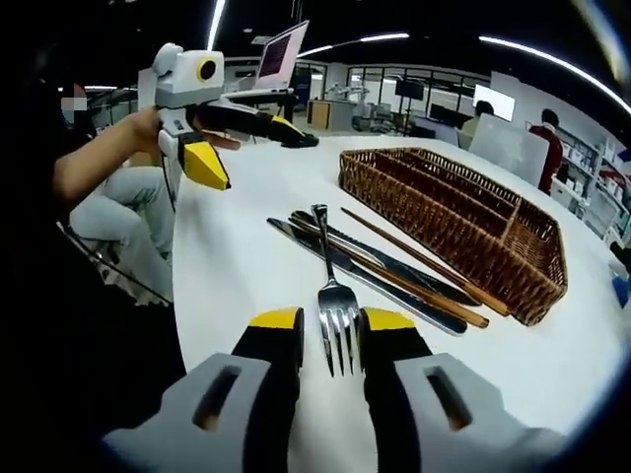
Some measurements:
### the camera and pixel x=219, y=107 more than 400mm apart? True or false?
false

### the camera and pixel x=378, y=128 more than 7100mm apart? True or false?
false

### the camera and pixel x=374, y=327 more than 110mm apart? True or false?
false

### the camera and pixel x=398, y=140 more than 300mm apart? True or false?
true

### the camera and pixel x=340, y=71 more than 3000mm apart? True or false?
true

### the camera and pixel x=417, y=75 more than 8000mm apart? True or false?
false

